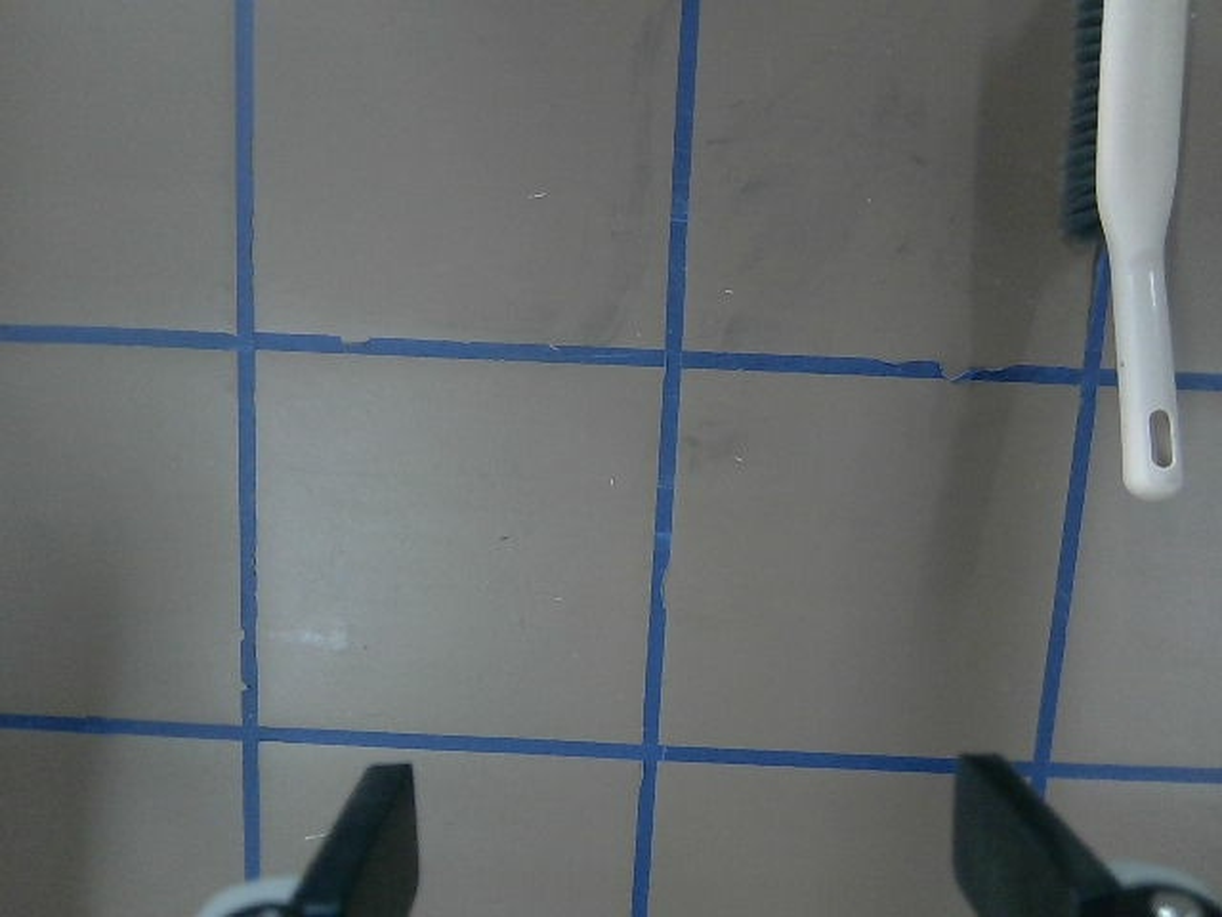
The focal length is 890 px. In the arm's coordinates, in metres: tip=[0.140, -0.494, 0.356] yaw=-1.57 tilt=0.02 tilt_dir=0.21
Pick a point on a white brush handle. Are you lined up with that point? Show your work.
White brush handle: pixel (1142, 29)
Going straight down, the gripper lands at: (644, 511)
Gap right in the picture ≈ 0.241 m
Gap up in the picture ≈ 0.238 m
Picture right, in the arm's axes = (cos(yaw), sin(yaw)) = (cos(-1.57), sin(-1.57)) = (0.001, -1.000)
Picture up, in the arm's axes = (-sin(yaw), cos(yaw)) = (1.000, 0.001)
Move = gap right × picture right + gap up × picture up = 0.241 × (0.001, -1.000) + 0.238 × (1.000, 0.001) = (0.238, -0.241) m
Goal = tip + move = (0.140, -0.494) + (0.238, -0.241) = (0.378, -0.735) m
Length of the move = √(0.238² + (-0.241)²) = 0.339 m
Lined up (within 0.02 m)? 0.339 ≥ 0.02, so no
